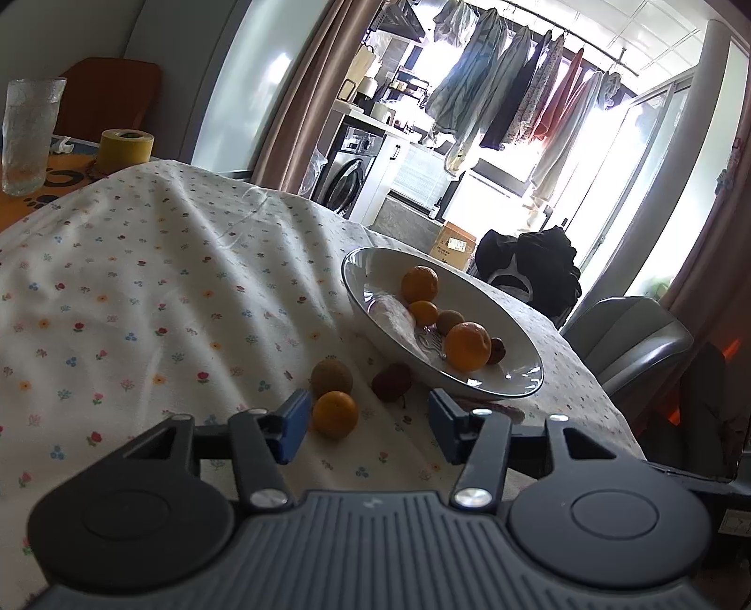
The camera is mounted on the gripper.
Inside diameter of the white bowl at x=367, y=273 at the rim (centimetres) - 19.4cm
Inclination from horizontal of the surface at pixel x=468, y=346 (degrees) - 57°
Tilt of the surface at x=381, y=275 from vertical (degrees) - 52°
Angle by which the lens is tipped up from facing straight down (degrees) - 63°
